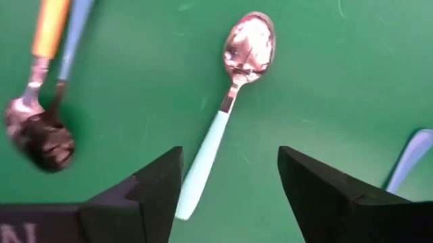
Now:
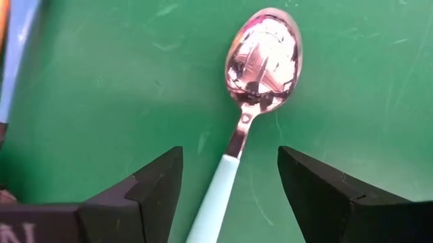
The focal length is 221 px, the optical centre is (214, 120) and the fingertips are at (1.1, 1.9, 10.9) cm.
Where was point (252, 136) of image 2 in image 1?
[238, 99]
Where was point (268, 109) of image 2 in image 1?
[251, 81]
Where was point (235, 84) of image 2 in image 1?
[229, 63]
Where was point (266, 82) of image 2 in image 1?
[250, 62]
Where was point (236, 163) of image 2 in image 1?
[226, 117]
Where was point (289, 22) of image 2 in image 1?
[268, 22]
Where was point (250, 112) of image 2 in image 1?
[238, 82]
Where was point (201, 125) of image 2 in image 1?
[203, 89]
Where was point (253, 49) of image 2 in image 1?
[243, 39]
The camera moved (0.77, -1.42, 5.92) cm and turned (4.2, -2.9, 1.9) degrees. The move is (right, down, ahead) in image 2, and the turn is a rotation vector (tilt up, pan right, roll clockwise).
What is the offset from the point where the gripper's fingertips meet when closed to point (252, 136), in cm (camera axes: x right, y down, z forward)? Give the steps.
In image 1: (238, 99)
Lens distortion: small
With the camera's turn undone = (238, 99) rotated by (-4.2, 2.9, -1.9) degrees = (249, 114)
Disparity in y = 114 - 136 = -22 px
Pixels from centre = 114 - 120 = -6 px
Depth = (focal length * move down - pixels from centre * move ahead) / disparity = (221 * (-1.42) - (-6) * 5.92) / (-22) = (-313.82 - (-35.52)) / (-22) = -278.3 / (-22) = 12.7 cm
Right of the camera = (x - centre x) * depth / focal length = (252 - 214) * 12.7 / 221 = 2.2 cm
Down from the camera = (y - centre y) * depth / focal length = (136 - 120) * 12.7 / 221 = 0.9 cm
Offset = (right, down, depth) - fingertips = (2.2, 0.9, 12.7) - (1.1, 1.9, 10.9) = (1.1, -1.0, 1.8) cm
Between the fingers? no
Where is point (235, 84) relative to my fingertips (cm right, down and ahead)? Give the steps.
In image 1: (229, 63)
Lens distortion: small
With the camera's turn undone = (229, 63) rotated by (-4.2, 2.9, -1.9) degrees = (238, 79)
Disparity in y = 79 - 84 = -5 px, too small to triangulate
Depth by eye ≈ 11.5 cm
Right of the camera = (x - centre x) * depth / focal length = (235 - 214) * 11.5 / 221 = 1.1 cm
Down from the camera = (y - centre y) * depth / focal length = (84 - 120) * 11.5 / 221 = -1.9 cm
Offset = (right, down, depth) - fingertips = (1.1, -1.9, 11.5) - (1.1, 1.9, 10.9) = (0.0, -3.8, 0.6) cm
Between the fingers? no
